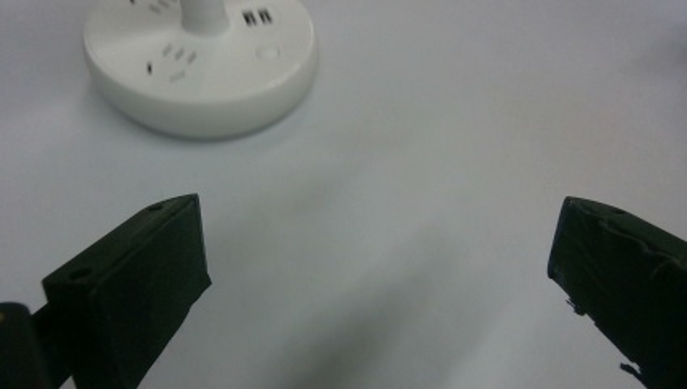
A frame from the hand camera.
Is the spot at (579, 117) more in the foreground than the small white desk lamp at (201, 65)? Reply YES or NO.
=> NO
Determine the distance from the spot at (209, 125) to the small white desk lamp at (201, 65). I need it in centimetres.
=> 2.9
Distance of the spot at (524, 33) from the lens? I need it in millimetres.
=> 279
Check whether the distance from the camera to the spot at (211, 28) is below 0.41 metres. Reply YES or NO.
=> YES
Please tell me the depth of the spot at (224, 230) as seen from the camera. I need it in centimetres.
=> 15.8
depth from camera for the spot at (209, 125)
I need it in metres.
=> 0.168
